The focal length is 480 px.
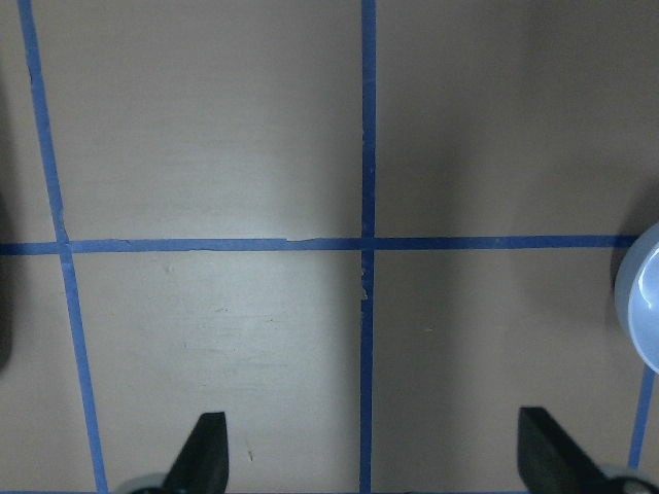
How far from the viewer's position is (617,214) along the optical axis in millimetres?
370

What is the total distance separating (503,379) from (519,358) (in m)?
0.023

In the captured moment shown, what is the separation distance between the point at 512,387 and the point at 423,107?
24.6 centimetres

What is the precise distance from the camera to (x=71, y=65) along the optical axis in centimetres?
34.4

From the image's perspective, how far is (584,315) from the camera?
39.2cm

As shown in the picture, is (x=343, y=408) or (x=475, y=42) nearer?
(x=475, y=42)

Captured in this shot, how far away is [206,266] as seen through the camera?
1.252 feet

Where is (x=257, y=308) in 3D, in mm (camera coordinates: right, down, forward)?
(-61, 49, 391)

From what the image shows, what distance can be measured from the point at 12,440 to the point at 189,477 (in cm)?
42.1

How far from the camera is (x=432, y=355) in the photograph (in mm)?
402

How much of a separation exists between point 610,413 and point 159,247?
1.337ft

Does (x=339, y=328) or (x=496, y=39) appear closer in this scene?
(x=496, y=39)

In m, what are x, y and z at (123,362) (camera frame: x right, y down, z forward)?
(-0.177, 0.096, 0.404)

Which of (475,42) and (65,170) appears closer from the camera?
(475,42)

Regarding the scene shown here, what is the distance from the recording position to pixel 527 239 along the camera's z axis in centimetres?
37.5

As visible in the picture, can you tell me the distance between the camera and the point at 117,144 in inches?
14.11

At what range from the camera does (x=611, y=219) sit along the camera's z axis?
1.217 feet

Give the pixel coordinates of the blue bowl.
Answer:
(644, 308)
